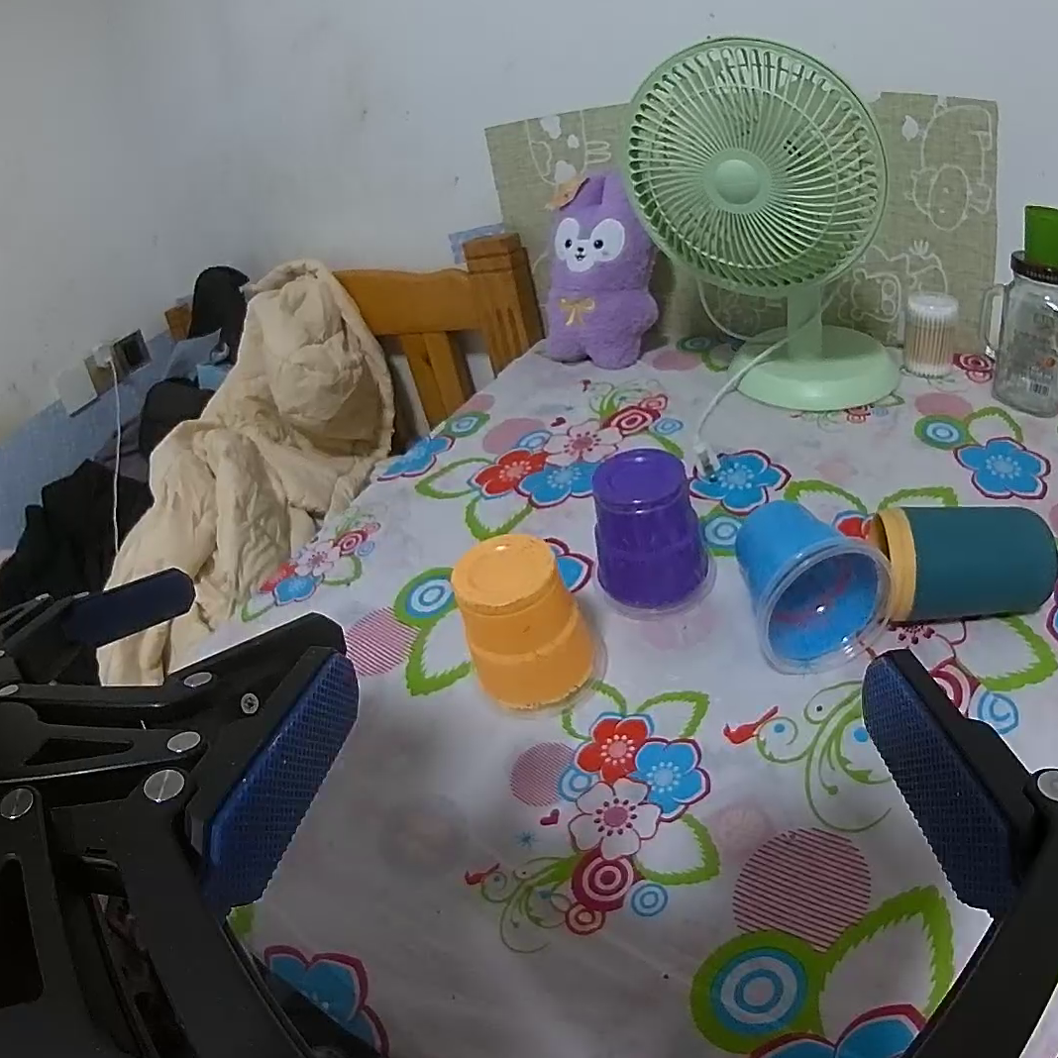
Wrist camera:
longest dimension the orange cup at (533, 649)
I need it in cm. No need to be exact.
About 9 cm
What's the z-distance of the beige jacket from the camera, in cm? No need to be exact.
About 79 cm
In this picture, how far from the camera is the orange cup at (533, 649), in cm? No need to be exact.
About 29 cm
